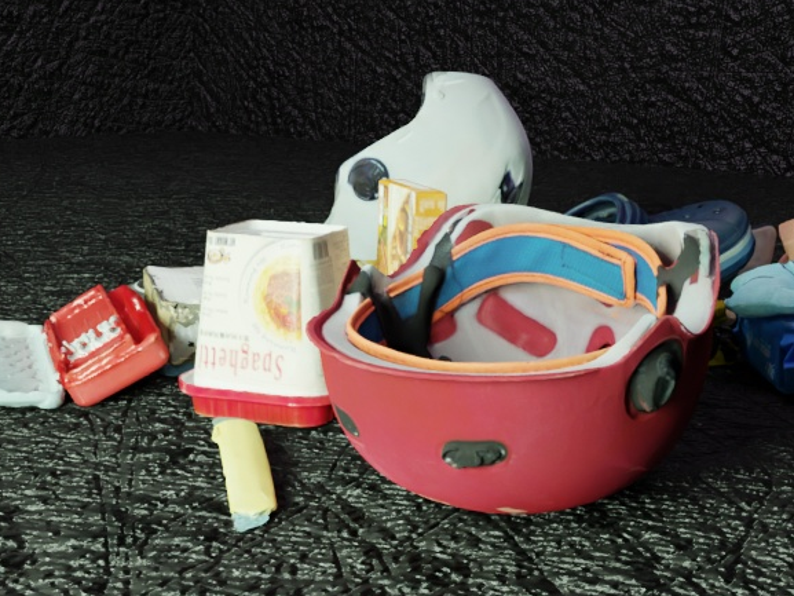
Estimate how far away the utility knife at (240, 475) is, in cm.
72.0
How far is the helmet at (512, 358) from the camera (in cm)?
68.8
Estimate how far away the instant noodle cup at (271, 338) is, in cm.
86.2
